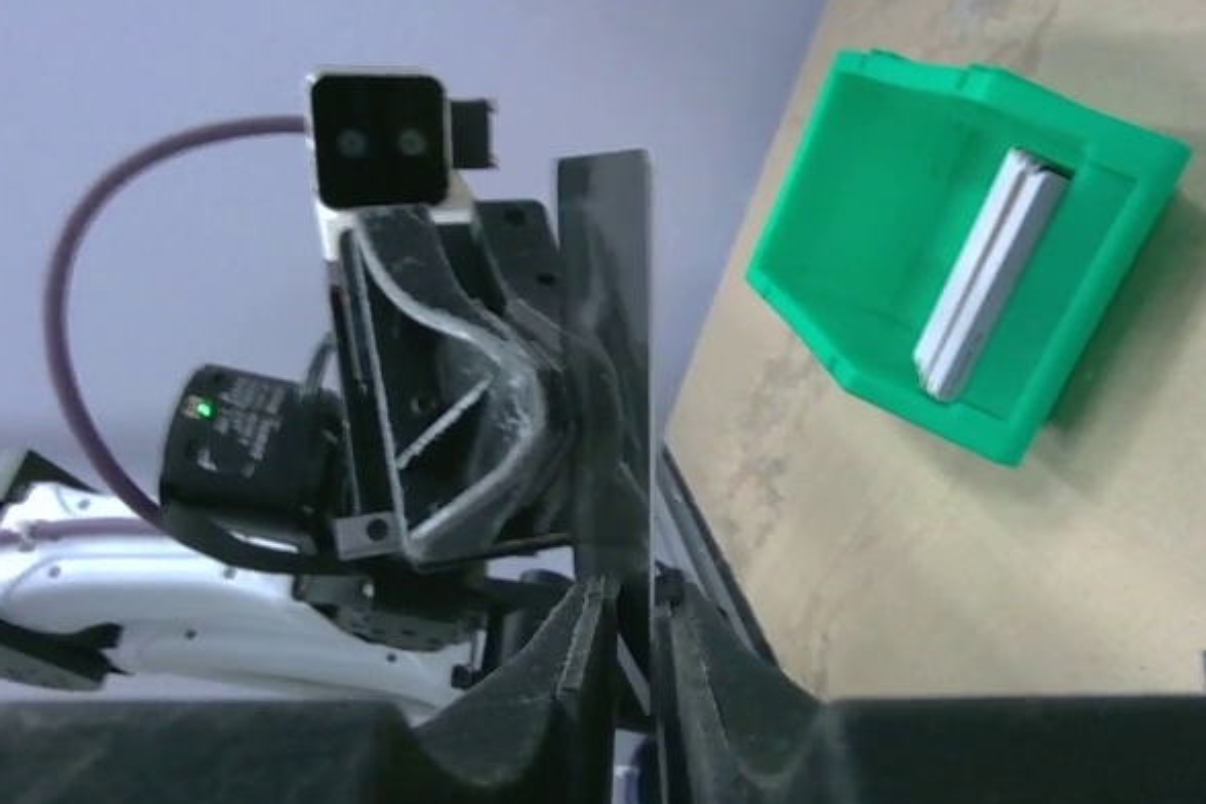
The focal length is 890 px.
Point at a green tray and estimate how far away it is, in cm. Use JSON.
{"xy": [917, 126], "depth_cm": 43.3}
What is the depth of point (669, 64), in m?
0.698
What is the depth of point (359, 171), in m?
0.278
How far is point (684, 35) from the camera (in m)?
0.692
